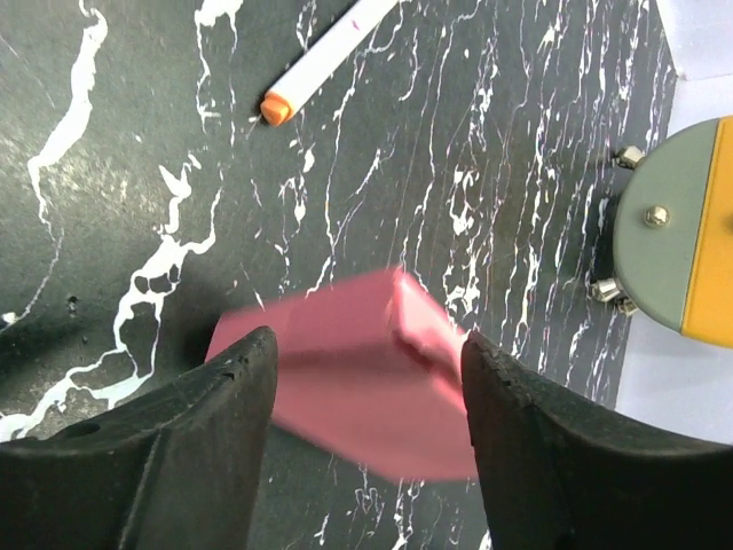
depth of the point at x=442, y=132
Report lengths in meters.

About 0.290 meters.

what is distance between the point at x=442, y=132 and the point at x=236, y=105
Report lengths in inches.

About 5.6 inches.

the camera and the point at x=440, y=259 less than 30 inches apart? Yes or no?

Yes.

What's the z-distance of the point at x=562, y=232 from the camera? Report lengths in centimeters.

About 45.8 centimeters.

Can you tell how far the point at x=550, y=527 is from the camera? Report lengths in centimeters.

About 7.4 centimeters.

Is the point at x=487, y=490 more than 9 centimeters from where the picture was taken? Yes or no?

Yes.

